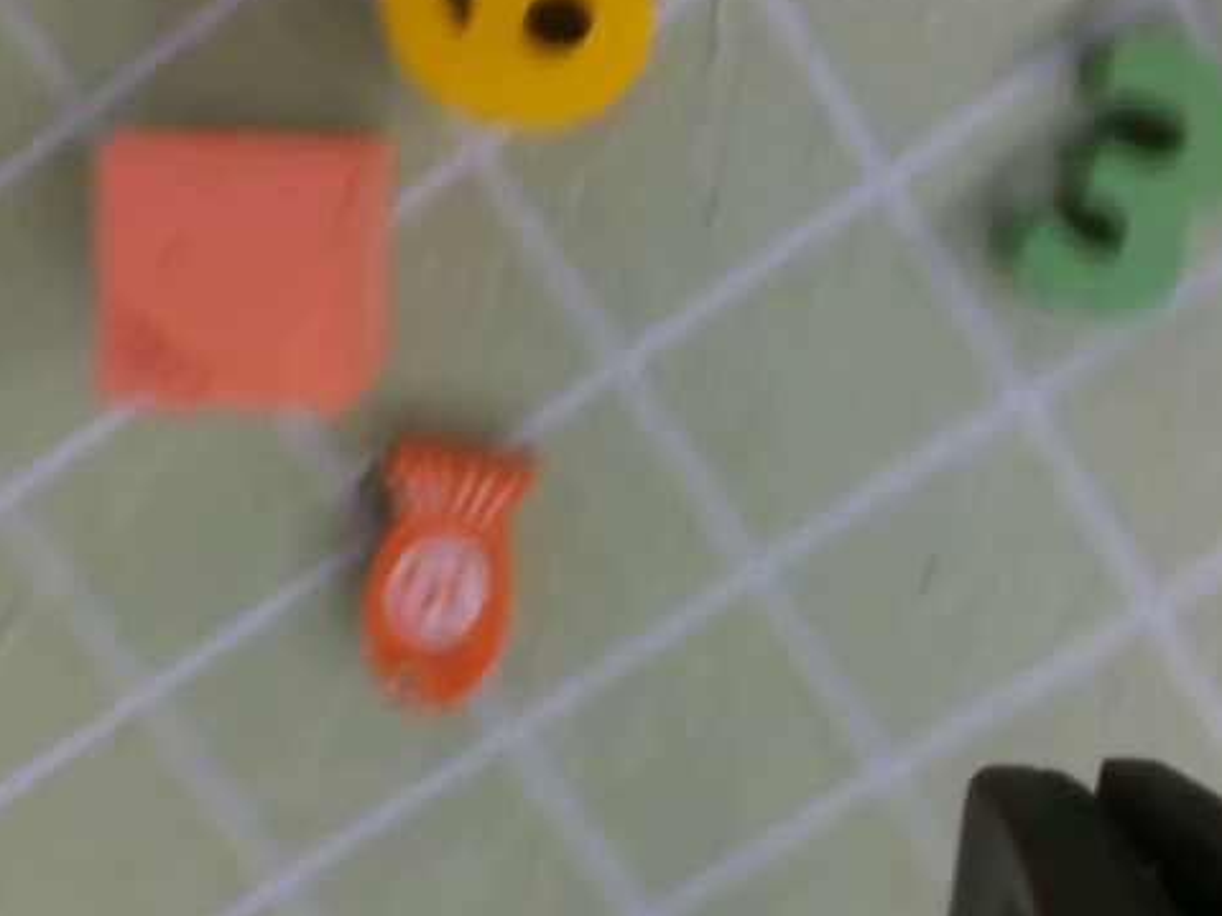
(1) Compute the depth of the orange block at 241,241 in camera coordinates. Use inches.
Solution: 8.3 in
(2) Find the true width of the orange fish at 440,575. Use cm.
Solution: 2.2 cm
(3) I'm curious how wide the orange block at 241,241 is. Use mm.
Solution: 42 mm
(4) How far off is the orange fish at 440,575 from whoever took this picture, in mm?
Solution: 242 mm
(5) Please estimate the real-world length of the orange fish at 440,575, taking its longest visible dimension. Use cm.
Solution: 4.2 cm
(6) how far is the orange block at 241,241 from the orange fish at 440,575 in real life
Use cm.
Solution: 6.2 cm
